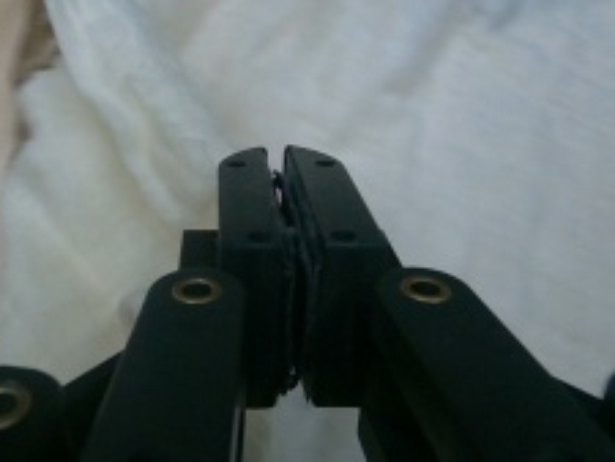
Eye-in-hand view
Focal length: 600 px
Q1. I'd like the distance from the camera to the spot at 531,1. Measure in inches. Just the number.
A1. 7.4

Q2. Measure how far the spot at 211,25 and the spot at 550,36 are from each other. Measure in inches. Just the number.
A2. 3.9

Q3. Please report the distance between the lens and the spot at 211,25. Measure in inches. Just the number.
A3. 6.6

Q4. What is the depth value of the spot at 116,99? Measure in inches. Just the number.
A4. 5.7

Q5. Compared to the spot at 408,258, how much farther from the lens is the spot at 375,34? Measure in inches. Just the number.
A5. 0.9

Q6. What depth would a depth sensor at the camera report for the spot at 550,36? Measure in inches. Just the number.
A6. 7.2

